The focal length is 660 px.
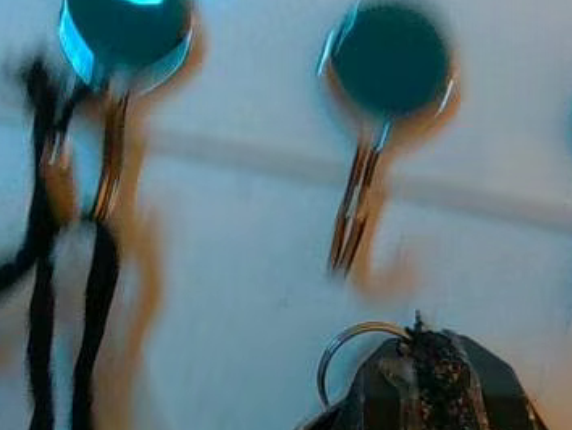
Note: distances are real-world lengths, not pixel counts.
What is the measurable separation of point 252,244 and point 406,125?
0.105ft

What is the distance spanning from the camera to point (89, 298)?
10.9 cm

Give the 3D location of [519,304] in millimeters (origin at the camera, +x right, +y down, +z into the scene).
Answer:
(39, 15, 104)

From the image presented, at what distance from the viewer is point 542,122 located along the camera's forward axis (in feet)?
0.335

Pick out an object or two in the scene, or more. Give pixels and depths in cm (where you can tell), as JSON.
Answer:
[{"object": "hook", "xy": [364, 204], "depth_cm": 10.7}, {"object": "key ring", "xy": [361, 354]}]

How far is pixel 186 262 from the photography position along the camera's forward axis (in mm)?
112

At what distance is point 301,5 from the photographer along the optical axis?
0.107 meters

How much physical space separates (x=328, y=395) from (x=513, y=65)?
62mm

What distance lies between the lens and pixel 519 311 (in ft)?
0.340

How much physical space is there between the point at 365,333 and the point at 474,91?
0.043 metres

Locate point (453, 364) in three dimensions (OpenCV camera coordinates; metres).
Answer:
(0.024, 0.021, 0.089)

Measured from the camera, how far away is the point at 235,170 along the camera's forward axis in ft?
0.362

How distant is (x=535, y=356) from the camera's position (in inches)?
4.08

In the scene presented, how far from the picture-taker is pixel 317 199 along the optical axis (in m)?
0.109

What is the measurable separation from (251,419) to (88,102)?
2.30 inches
